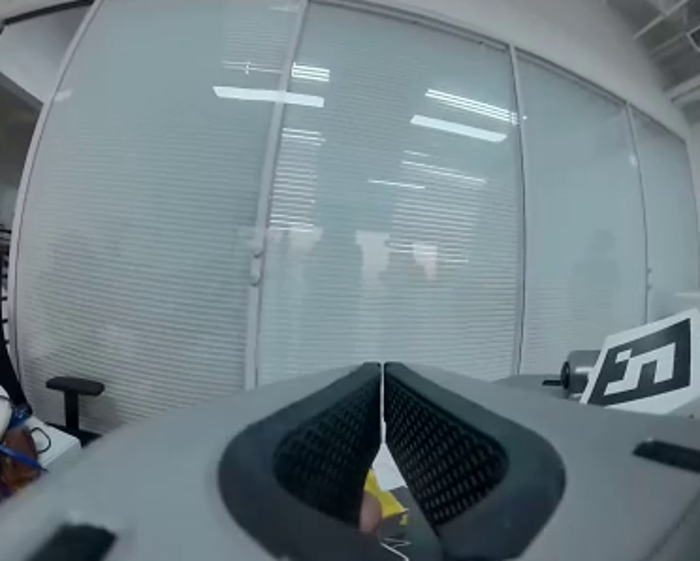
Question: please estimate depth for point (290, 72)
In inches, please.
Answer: 36.2

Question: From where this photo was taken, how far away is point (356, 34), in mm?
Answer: 937

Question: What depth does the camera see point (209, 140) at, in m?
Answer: 0.905

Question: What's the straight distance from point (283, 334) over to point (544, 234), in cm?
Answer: 117.5

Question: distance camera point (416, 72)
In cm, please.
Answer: 98.3

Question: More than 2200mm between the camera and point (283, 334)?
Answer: Nope.

